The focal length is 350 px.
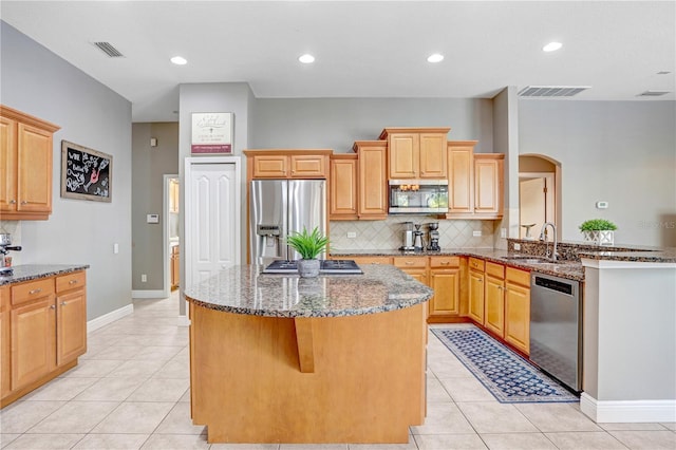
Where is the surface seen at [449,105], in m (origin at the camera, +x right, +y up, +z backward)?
(1.59, 1.71, -4.97)

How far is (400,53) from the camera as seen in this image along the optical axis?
3.63m

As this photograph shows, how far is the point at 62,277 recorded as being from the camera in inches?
112

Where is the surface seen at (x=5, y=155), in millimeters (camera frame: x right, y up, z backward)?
(-2512, 523, -2635)

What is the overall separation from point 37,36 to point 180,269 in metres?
2.74

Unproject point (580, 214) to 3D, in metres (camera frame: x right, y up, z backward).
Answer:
(3.54, 0.15, -5.09)

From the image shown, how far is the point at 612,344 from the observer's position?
7.36 feet

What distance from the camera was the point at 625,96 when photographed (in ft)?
16.1

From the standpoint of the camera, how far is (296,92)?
4.73 metres

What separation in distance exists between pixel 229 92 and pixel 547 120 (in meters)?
4.45

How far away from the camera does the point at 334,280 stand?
2.13m

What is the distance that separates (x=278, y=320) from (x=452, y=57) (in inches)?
131

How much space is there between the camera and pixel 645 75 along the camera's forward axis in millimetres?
4195

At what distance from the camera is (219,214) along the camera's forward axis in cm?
433

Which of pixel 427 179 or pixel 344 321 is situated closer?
pixel 344 321

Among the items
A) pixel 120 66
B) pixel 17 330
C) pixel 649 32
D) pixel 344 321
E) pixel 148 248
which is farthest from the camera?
pixel 148 248

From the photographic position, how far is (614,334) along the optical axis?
2240 millimetres

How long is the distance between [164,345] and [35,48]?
3178 mm

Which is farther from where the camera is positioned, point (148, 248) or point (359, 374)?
point (148, 248)

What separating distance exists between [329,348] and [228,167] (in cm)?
311

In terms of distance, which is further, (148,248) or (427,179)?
(148,248)

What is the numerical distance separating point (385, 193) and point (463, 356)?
214 centimetres

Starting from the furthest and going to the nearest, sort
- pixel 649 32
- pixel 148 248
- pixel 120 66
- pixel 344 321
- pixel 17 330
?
pixel 148 248
pixel 120 66
pixel 649 32
pixel 17 330
pixel 344 321
